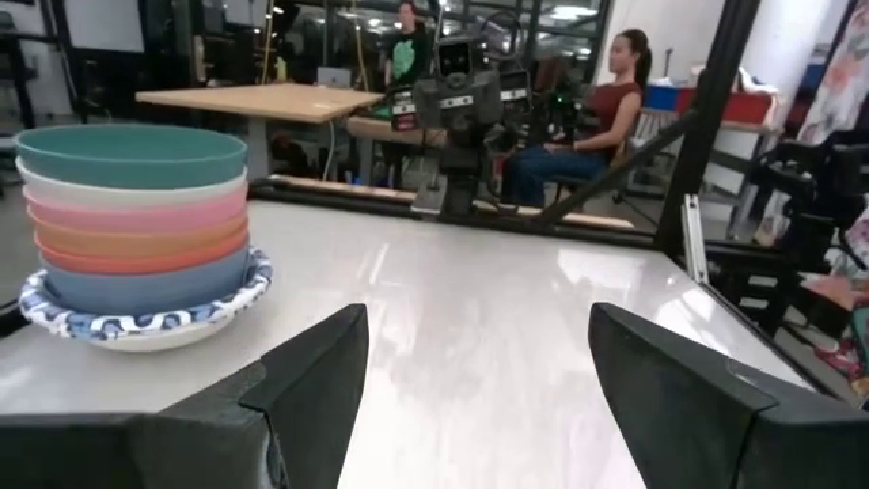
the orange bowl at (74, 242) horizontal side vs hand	left
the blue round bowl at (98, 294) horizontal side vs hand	left
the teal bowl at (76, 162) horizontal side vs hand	left
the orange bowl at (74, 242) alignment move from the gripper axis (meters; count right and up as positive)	-0.272, -0.047
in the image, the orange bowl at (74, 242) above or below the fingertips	above
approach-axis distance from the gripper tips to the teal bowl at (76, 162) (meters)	0.194
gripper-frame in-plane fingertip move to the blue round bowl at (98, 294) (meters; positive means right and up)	-0.265, -0.087
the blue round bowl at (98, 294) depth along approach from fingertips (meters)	0.196
